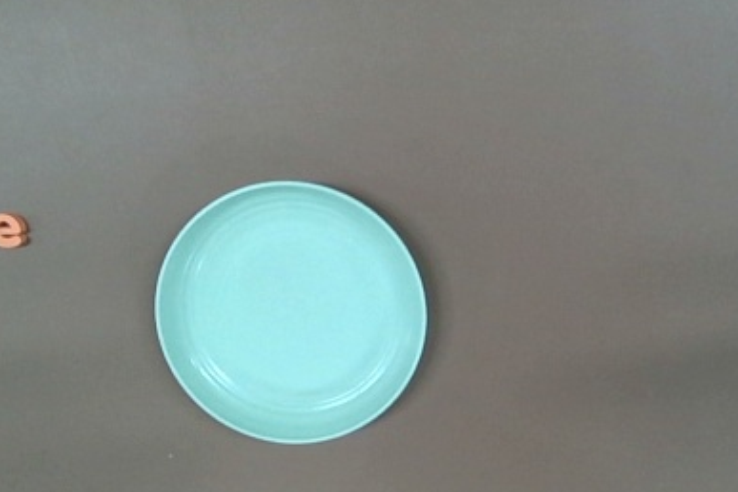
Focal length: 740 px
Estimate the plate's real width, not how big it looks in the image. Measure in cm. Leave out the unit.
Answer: 20.0
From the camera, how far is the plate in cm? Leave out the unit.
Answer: 55.7
